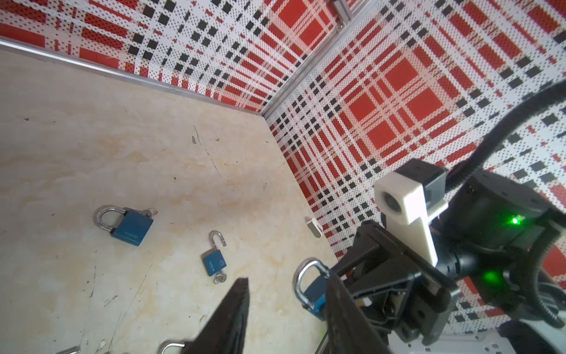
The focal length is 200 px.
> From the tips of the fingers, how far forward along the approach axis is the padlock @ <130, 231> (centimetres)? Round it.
18
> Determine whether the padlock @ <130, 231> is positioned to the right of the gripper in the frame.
no
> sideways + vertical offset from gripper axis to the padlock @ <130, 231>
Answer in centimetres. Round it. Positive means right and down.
(-24, 13)
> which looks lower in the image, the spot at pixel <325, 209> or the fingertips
the fingertips
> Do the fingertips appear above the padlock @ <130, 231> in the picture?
no
